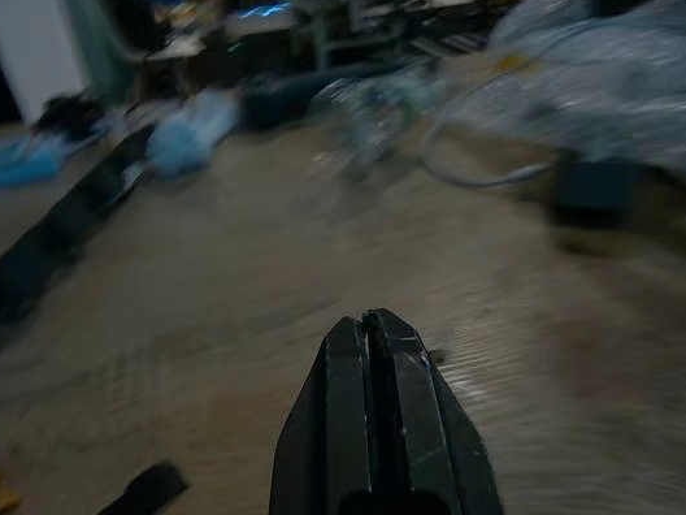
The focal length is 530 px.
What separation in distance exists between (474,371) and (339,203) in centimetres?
17.0

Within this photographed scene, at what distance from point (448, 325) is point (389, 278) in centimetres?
4.7

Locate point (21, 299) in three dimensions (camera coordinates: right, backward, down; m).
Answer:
(-0.180, -0.292, 0.024)

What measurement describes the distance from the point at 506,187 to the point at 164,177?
260 millimetres

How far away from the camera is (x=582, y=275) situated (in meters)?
0.271

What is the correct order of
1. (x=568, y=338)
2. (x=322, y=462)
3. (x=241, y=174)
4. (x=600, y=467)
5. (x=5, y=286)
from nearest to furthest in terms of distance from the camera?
(x=322, y=462), (x=600, y=467), (x=568, y=338), (x=5, y=286), (x=241, y=174)

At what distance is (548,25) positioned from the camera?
478 mm

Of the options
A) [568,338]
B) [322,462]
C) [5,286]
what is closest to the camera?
[322,462]

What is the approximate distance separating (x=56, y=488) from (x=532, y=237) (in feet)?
0.846

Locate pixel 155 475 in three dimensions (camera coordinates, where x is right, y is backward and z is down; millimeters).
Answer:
(-68, -190, 79)

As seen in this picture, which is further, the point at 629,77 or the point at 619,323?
the point at 629,77

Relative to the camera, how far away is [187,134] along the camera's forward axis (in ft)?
1.379

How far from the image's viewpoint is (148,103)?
544mm

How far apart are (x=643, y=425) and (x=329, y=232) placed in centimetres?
19.4

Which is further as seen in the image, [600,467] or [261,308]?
[261,308]

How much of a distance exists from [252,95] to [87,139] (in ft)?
0.529

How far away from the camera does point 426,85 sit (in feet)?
1.346

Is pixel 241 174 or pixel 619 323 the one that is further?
pixel 241 174

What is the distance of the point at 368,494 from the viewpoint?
0.216 feet

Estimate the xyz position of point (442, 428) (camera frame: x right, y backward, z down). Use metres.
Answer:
(0.013, -0.071, 0.023)

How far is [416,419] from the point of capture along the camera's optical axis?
0.072 m

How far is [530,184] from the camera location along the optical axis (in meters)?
0.351

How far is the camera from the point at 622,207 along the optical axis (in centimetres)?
29.6
